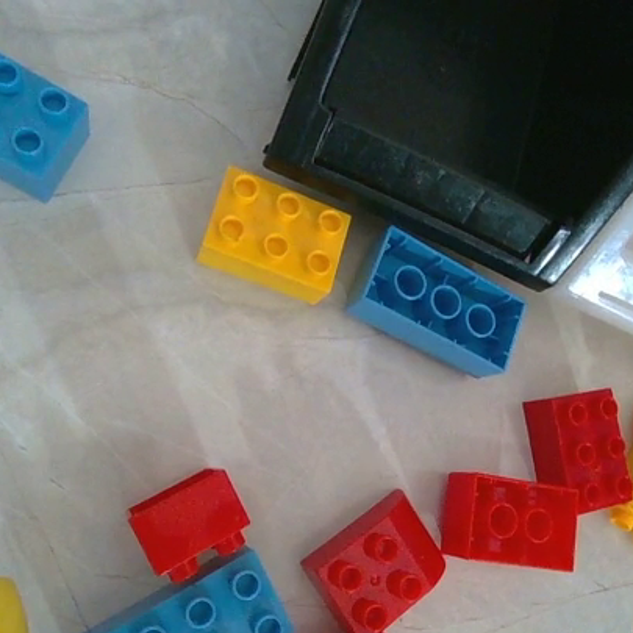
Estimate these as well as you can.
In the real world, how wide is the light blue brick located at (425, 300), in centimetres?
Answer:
3.5 centimetres, roughly.
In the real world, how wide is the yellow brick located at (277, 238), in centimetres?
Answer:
4.7 centimetres, roughly.
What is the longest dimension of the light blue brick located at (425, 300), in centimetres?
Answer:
I make the light blue brick located at (425, 300) about 6.6 centimetres.
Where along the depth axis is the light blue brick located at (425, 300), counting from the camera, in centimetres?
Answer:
23.0 centimetres or so.
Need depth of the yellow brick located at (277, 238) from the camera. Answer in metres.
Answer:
Somewhere near 0.214 metres.
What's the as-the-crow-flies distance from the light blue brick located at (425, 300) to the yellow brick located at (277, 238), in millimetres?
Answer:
They're about 60 millimetres apart.
